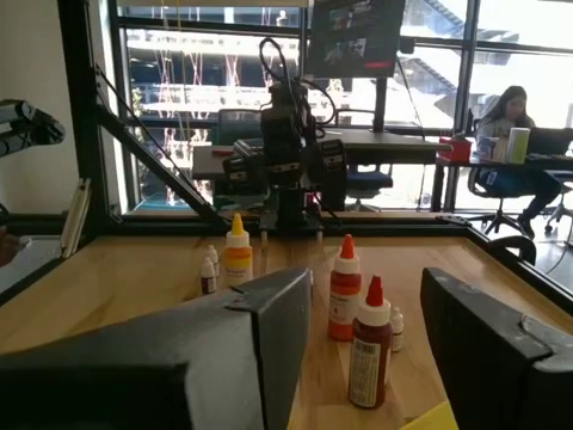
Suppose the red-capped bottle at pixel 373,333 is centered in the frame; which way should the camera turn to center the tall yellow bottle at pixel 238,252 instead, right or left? Left
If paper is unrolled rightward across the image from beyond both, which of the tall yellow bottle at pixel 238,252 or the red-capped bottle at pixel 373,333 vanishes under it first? The tall yellow bottle
